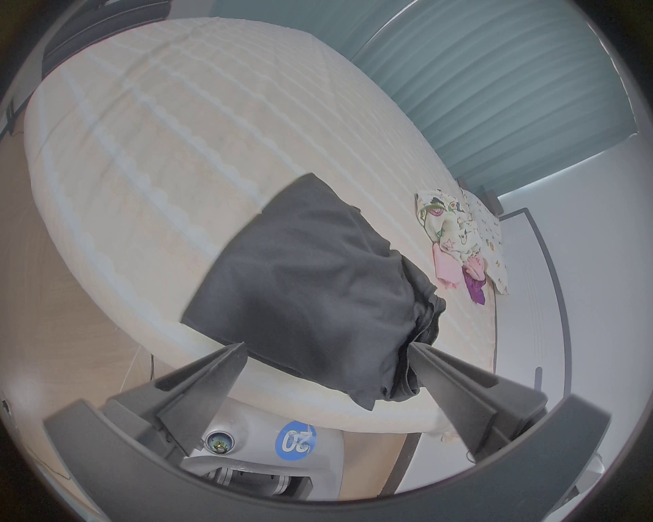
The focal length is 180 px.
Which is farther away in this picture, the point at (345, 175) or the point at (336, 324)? The point at (345, 175).
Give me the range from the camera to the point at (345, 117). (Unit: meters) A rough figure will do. 0.35 meters.
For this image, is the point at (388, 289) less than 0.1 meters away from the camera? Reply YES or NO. NO.
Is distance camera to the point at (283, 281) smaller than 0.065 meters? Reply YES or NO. NO.
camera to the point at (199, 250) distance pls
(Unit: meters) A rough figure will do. 0.13 meters.
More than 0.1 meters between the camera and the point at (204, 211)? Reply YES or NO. YES.
